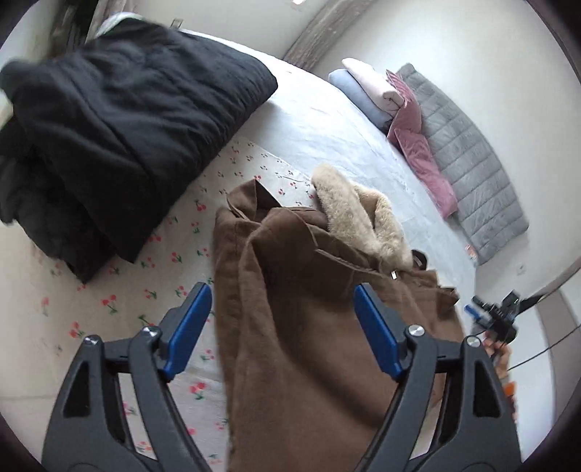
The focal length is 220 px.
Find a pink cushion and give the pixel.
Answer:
(421, 153)

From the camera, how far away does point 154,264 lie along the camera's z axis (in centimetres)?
19.0

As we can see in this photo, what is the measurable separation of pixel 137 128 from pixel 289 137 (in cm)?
37.0

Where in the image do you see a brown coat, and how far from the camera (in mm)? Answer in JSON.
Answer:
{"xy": [309, 327], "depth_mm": 199}

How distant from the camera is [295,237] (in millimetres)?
195

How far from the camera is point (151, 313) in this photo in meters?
0.164

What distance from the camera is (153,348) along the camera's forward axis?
6.5cm

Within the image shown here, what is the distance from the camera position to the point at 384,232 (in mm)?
369

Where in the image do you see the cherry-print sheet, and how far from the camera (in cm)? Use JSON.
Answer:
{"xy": [119, 301], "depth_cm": 14.9}

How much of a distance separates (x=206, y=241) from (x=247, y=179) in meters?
0.135

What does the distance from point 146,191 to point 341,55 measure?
100.98 inches

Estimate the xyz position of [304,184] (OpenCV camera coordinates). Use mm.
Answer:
(38, -88, 401)

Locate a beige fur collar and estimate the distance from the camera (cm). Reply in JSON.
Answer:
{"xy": [360, 213], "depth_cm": 33.2}

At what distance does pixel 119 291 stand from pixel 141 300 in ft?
0.071

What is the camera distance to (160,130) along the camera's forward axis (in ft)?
0.556

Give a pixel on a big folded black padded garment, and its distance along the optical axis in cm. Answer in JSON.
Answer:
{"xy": [119, 137], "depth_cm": 13.5}

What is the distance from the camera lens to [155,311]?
0.167 m

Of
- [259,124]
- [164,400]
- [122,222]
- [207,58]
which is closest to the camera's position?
[164,400]

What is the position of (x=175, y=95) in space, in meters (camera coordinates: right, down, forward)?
(-0.122, -0.156, 0.198)

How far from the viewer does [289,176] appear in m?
0.392

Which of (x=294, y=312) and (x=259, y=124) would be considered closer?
(x=294, y=312)
